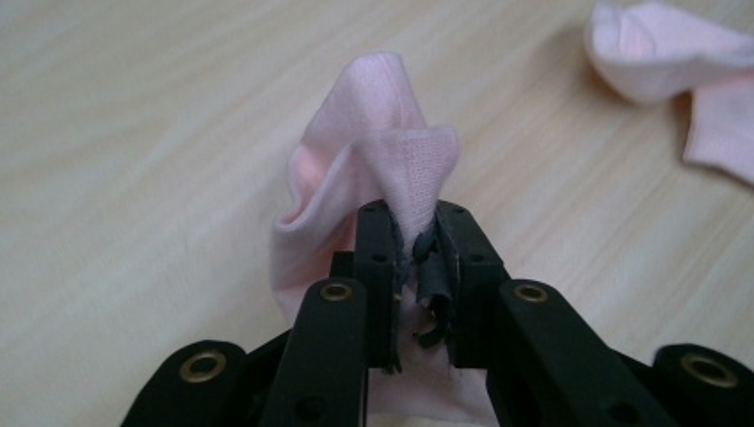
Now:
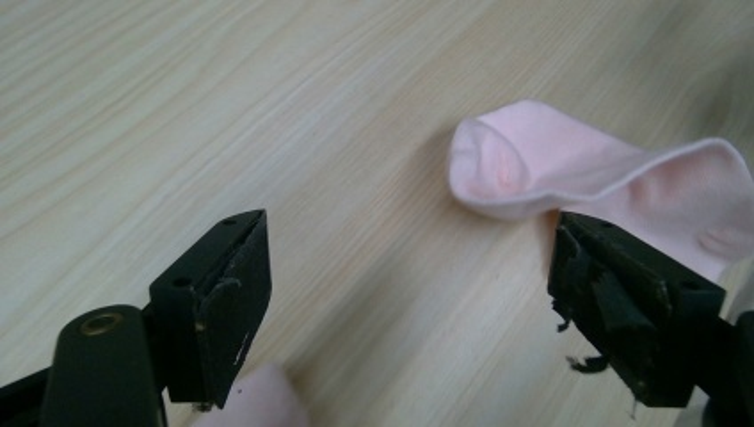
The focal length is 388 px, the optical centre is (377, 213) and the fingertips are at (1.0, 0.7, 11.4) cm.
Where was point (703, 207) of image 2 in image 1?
out of view
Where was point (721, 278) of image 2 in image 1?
out of view
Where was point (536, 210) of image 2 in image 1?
[672, 88]
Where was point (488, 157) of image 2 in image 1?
[626, 30]
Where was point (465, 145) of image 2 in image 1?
[605, 14]
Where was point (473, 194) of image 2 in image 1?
[618, 55]
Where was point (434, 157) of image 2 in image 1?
[562, 48]
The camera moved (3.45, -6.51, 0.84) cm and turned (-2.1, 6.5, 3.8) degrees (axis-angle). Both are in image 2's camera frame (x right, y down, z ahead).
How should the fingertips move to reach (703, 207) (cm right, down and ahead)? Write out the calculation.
Same point in image 1: out of view, so can't triangulate
Depth ≈ 17.2 cm
Right of the camera ≈ 14.7 cm
Down from the camera ≈ -0.3 cm
Offset = (right, down, depth) - fingertips = (14.7, -0.3, 17.2) - (1.0, 0.7, 11.4) = (13.7, -1.0, 5.8) cm
Between the fingers? no
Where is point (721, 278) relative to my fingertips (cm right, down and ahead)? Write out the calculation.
Same point in image 1: out of view, so can't triangulate
Depth ≈ 18.8 cm
Right of the camera ≈ 16.9 cm
Down from the camera ≈ 3.2 cm
Offset = (right, down, depth) - fingertips = (16.9, 3.2, 18.8) - (1.0, 0.7, 11.4) = (15.9, 2.5, 7.4) cm
Between the fingers? no
